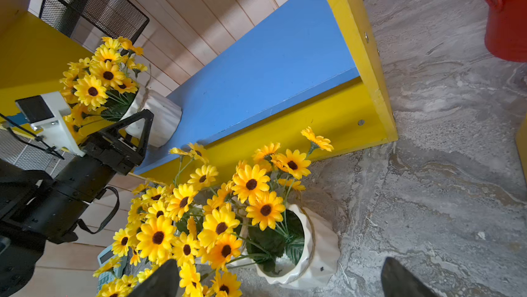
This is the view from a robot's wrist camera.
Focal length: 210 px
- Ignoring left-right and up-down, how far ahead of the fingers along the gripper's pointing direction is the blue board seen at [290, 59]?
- 0.226 meters
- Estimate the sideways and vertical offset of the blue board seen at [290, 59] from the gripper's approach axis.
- 0.009 meters to the right, 0.068 meters up
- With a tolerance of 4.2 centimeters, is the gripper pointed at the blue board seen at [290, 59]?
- nope
